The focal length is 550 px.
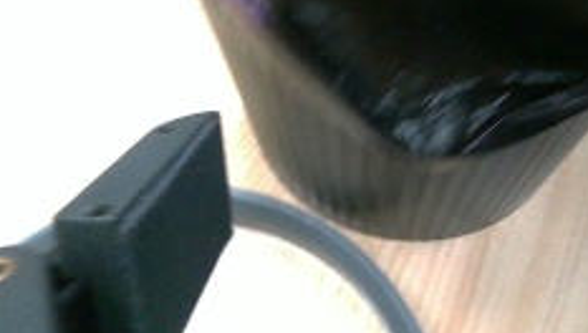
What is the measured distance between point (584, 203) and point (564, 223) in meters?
0.02

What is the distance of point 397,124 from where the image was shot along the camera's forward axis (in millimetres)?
185

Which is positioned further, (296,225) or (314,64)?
(296,225)

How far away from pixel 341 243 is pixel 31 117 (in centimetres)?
20.5

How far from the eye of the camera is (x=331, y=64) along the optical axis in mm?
171

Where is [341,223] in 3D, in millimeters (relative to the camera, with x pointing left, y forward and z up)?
(-27, 298, -31)

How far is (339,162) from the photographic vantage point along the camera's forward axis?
235 millimetres

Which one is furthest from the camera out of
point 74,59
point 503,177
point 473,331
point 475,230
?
point 74,59

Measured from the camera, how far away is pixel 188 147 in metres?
0.10

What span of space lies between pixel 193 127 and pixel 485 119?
0.11 metres

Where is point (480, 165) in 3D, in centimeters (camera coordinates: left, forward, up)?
(-7.3, 20.5, 0.0)

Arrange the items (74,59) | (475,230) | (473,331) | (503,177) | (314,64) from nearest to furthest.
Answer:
(314,64) → (503,177) → (473,331) → (475,230) → (74,59)

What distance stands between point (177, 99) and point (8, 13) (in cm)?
14.2

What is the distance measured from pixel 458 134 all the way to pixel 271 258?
147 millimetres

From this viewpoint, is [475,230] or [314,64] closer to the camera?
[314,64]

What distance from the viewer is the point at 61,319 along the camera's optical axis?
0.07 m

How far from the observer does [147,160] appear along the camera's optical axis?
0.307 feet

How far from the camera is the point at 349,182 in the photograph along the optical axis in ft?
0.81

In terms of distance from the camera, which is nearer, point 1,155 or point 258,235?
point 258,235

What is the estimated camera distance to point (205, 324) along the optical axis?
28.8 cm

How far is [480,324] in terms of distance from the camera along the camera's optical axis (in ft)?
0.89

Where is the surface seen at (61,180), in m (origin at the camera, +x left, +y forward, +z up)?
(0.128, 0.337, -0.008)

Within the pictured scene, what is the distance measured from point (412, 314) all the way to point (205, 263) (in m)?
0.20
